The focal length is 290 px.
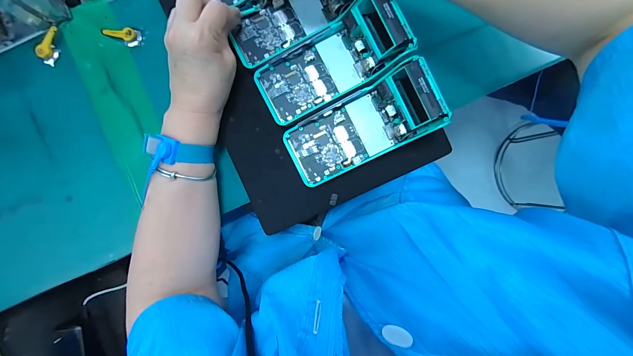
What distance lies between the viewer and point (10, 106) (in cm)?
36.0

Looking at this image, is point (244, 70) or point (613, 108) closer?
point (613, 108)

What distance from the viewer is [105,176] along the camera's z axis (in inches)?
14.40

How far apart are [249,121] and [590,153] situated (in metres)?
0.321

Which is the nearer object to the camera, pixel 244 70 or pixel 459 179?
pixel 244 70

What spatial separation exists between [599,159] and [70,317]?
70.2cm

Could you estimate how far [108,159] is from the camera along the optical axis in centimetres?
36.4

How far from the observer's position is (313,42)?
341 mm

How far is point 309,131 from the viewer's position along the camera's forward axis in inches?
13.43

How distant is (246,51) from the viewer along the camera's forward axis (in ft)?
1.130

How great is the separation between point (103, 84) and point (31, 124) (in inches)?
4.00

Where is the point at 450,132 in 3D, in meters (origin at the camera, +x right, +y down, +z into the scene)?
(0.532, -0.180, 1.142)

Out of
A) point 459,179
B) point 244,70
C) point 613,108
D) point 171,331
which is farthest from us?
point 459,179

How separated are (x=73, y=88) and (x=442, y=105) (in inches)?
17.42

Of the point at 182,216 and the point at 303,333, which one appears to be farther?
the point at 182,216

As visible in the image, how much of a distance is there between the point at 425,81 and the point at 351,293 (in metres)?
0.214

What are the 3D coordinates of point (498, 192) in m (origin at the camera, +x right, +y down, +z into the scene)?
(0.682, 0.055, 1.077)

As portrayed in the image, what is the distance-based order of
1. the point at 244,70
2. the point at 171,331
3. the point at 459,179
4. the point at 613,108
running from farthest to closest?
the point at 459,179
the point at 244,70
the point at 171,331
the point at 613,108

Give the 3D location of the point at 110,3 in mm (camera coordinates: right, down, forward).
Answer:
(-263, -222, 366)

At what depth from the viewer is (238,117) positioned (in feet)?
1.164

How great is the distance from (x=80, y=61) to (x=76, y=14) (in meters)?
0.059

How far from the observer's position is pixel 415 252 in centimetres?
25.4

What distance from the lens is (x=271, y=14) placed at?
345 millimetres
